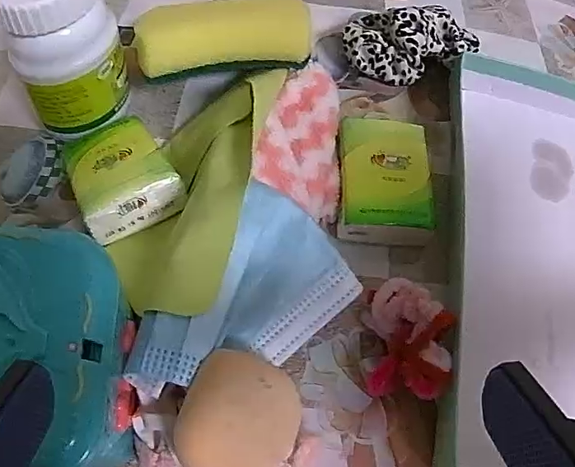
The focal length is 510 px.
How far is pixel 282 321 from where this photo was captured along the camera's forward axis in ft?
0.663

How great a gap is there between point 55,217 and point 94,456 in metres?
0.148

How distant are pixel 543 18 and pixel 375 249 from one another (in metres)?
0.264

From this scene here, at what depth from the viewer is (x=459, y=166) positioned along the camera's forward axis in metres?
0.245

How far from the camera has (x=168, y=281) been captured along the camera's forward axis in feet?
0.585

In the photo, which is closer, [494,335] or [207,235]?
[207,235]

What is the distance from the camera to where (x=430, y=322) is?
0.666ft

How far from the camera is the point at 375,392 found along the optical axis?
21.0cm

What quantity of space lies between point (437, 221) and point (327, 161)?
0.070m

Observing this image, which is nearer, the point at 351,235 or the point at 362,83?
the point at 351,235

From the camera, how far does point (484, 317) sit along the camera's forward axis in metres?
0.236

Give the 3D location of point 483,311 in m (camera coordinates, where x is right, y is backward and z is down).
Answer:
(0.098, -0.237, 0.039)

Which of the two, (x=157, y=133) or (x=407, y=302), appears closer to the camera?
(x=407, y=302)

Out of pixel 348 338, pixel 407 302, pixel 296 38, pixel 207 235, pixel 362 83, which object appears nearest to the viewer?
pixel 207 235

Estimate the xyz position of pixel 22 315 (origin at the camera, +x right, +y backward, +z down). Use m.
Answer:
(-0.079, -0.136, 0.025)

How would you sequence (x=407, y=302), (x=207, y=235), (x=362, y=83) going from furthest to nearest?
(x=362, y=83) > (x=407, y=302) > (x=207, y=235)

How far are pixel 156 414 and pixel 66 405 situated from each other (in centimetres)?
6.3

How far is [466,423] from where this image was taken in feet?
0.700

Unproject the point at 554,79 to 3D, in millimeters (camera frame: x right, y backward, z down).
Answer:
(171, -279, -96)

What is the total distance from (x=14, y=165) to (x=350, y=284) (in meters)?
0.199

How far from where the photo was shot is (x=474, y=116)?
0.290 m

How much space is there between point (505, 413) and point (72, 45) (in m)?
0.221

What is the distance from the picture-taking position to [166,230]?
0.222 metres
